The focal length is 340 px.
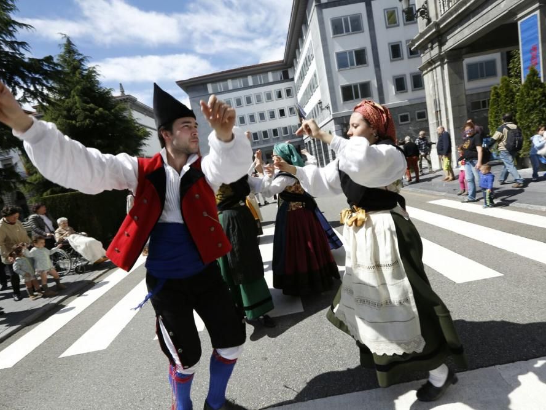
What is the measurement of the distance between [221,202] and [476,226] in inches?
187

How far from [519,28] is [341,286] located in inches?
441

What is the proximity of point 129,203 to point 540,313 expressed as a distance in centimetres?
367

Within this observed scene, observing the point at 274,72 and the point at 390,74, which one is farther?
the point at 274,72

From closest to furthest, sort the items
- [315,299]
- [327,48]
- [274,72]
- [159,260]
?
[159,260]
[315,299]
[327,48]
[274,72]

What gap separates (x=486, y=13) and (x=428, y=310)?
12.1 metres

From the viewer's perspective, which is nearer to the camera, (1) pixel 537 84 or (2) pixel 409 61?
(1) pixel 537 84

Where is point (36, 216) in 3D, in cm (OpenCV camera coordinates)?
(-577, 27, 823)

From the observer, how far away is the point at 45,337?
4520 millimetres

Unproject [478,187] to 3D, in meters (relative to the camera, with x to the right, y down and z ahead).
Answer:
(5.57, -0.47, 9.09)

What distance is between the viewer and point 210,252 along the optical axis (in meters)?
2.00

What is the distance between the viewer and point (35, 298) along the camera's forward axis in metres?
6.43

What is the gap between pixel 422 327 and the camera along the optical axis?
2037 mm

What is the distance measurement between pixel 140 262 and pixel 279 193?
16.4 feet

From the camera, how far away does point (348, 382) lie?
2.42 meters

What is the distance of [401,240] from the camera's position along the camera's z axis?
2074 mm

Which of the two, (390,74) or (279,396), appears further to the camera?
(390,74)

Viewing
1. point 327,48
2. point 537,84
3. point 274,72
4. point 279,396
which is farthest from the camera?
point 274,72

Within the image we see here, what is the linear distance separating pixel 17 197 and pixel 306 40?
32939 mm

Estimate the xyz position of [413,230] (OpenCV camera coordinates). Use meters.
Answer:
(0.90, 0.16, 2.15)

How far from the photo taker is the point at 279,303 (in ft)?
13.3

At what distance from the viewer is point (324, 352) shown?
9.35ft

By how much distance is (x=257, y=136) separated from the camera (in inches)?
1958
